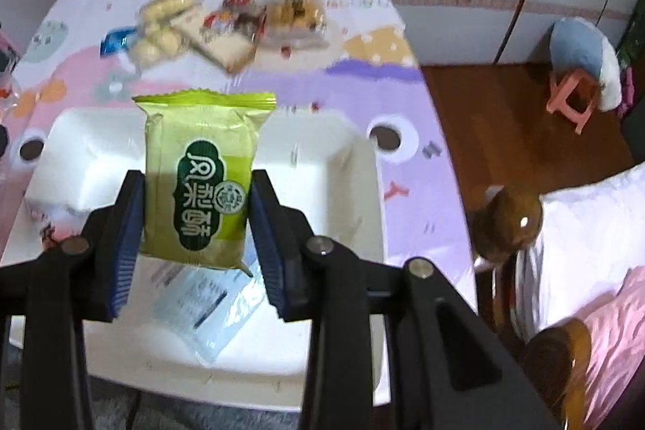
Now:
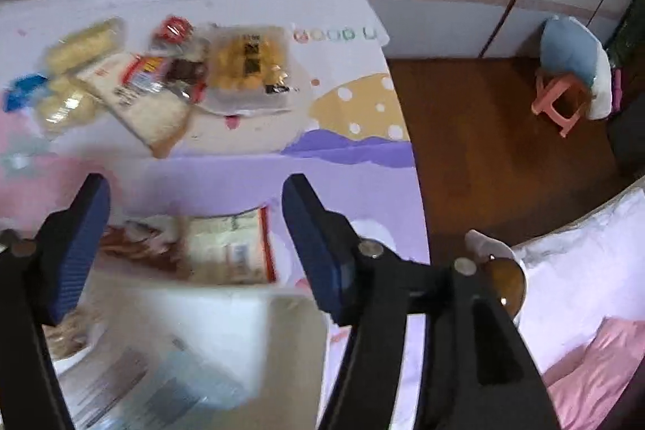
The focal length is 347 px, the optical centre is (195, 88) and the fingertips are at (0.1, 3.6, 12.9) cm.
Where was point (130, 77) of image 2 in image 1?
[209, 22]
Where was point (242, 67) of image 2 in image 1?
[292, 15]
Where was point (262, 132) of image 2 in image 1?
[308, 60]
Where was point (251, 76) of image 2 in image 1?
[299, 19]
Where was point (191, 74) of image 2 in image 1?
[255, 20]
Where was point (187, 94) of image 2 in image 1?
[253, 33]
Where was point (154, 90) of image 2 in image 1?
[228, 32]
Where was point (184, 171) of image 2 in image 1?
[254, 82]
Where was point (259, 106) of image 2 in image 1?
[305, 40]
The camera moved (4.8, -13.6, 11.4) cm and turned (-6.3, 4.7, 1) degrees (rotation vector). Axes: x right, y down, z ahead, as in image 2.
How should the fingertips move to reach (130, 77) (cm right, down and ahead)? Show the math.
Match in image 1: (209, 22)
Lens distortion: small
Without the rotation = (209, 22) rotated by (6.3, -4.7, -1) degrees = (179, -19)
Parallax in y = -19 - 77 = -96 px
Pixels from centre = -19 - 88 = -107 px
Depth = (focal length * move down - pixels from centre * move ahead) / parallax = (347 * (-13.6) - (-107) * 11.4) / (-96) = (-4719.2 - (-1219.8)) / (-96) = -3499.4 / (-96) = 36.5 cm
Right of the camera ~ -7.0 cm
Down from the camera ~ -1.2 cm
Offset = (right, down, depth) - fingertips = (-7.0, -1.2, 36.5) - (0.1, 3.6, 12.9) = (-7.1, -4.8, 23.6) cm
If I closed now, would that point be between the fingertips? no
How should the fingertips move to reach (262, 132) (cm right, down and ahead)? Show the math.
Match in image 1: (308, 60)
Lens distortion: small
Without the rotation = (308, 60) rotated by (6.3, -4.7, -1) degrees = (278, 20)
Parallax in y = 20 - 132 = -112 px
Pixels from centre = 20 - 88 = -68 px
Depth = (focal length * move down - pixels from centre * move ahead) / parallax = (347 * (-13.6) - (-68) * 11.4) / (-112) = (-4719.2 - (-775.2)) / (-112) = -3944 / (-112) = 35.2 cm
Right of the camera = (x - centre x) * depth / focal length = (262 - 195) * 35.2 / 347 = 6.8 cm
Down from the camera = (y - centre y) * depth / focal length = (132 - 88) * 35.2 / 347 = 4.5 cm
Offset = (right, down, depth) - fingertips = (6.8, 4.5, 35.2) - (0.1, 3.6, 12.9) = (6.7, 0.9, 22.3) cm
If I closed now, would that point be between the fingertips? no
